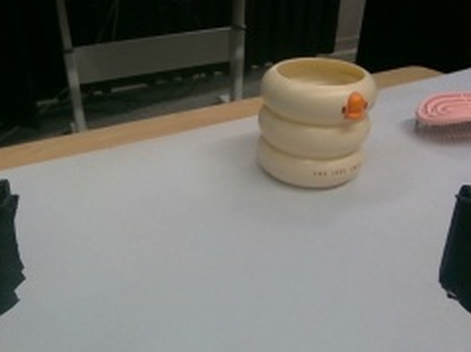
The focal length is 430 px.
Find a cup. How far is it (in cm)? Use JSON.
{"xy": [316, 122], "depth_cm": 36.5}
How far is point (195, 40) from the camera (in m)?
1.892
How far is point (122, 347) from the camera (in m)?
0.262
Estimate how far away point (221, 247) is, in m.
0.338
